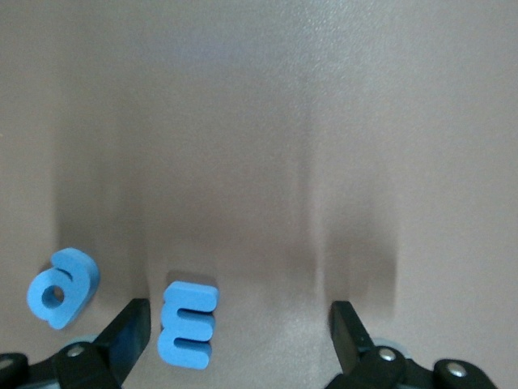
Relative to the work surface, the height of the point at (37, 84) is 0.0 cm.
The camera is 14.2 cm above the work surface.
